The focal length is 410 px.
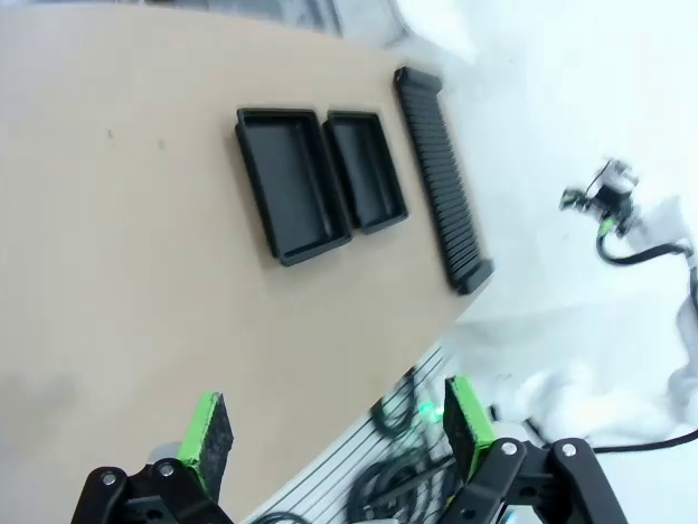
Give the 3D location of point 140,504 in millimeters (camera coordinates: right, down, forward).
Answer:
(-53, 61, 80)

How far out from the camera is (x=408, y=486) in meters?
0.779

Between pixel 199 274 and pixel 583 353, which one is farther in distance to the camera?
pixel 583 353

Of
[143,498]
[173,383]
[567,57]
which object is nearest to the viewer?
[143,498]

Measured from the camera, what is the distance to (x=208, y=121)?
42.2 centimetres

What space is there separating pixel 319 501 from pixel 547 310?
1.581 m

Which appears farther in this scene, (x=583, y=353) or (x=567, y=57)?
(x=583, y=353)

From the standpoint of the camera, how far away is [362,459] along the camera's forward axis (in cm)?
75.0

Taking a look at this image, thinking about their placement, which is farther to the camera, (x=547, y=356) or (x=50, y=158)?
(x=547, y=356)

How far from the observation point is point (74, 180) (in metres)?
0.297

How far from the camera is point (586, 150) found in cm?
153.1

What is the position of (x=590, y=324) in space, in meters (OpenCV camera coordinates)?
(1.158, 0.293, 1.691)

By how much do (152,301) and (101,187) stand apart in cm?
11.7

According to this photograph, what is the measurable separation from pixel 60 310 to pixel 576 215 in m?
1.877

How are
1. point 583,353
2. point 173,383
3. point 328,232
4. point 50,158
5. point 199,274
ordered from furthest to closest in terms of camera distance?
point 583,353
point 328,232
point 199,274
point 173,383
point 50,158

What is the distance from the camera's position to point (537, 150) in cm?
167.1

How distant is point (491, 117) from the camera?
1.756 m

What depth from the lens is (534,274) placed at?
1831 millimetres

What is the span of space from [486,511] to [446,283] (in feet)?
2.474

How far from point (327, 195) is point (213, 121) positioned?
18.5 cm

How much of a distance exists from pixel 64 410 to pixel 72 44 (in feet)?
1.131

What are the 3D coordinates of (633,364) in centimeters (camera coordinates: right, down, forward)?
(138.5, 49.0, 158.0)

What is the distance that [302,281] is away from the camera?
1.637ft
